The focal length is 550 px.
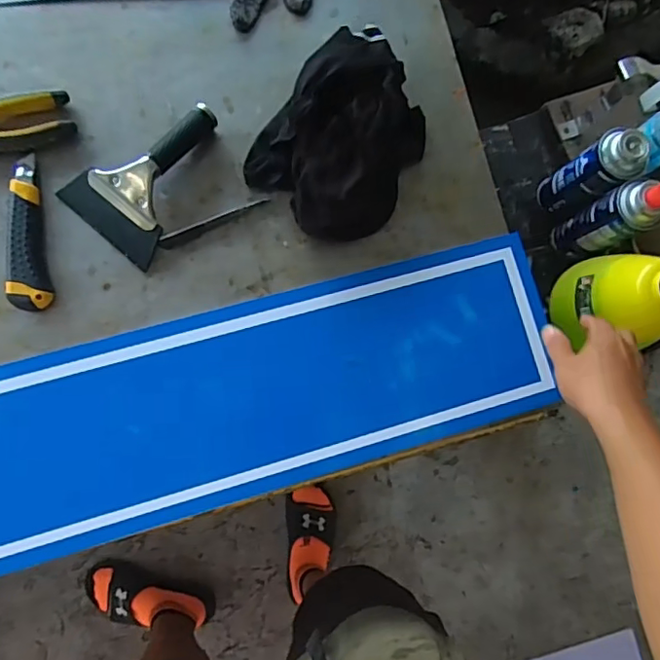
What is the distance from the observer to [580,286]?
2.344 ft

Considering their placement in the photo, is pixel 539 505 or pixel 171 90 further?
pixel 539 505

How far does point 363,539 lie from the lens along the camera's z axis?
51.41 inches

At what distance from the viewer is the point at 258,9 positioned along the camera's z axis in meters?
0.634

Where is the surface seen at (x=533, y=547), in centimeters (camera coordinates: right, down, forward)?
(50.8, 54.1, 135.9)

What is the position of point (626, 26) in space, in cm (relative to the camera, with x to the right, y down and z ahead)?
(76.2, -78.0, 140.5)

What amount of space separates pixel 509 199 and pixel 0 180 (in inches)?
26.67

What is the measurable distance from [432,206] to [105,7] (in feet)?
1.428

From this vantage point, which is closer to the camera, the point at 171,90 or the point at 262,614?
the point at 171,90

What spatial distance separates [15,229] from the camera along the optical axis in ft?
1.846

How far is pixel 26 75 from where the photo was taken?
599mm

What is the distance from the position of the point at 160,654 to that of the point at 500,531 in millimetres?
843

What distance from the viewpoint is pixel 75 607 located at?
122.3 centimetres

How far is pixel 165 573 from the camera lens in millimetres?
1232

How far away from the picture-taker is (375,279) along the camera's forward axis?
629mm

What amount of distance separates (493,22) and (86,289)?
1.297m

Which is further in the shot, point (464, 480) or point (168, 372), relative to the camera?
point (464, 480)

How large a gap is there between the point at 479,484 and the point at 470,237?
2.975 feet

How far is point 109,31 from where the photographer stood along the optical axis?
0.612 metres

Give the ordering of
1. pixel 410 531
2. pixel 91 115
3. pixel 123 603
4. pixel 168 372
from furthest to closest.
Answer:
pixel 410 531 > pixel 123 603 > pixel 168 372 > pixel 91 115

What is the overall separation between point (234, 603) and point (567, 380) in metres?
1.048

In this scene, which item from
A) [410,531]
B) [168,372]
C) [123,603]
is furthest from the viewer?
[410,531]

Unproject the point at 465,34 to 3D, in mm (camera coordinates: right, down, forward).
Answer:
(337, -732, 1354)
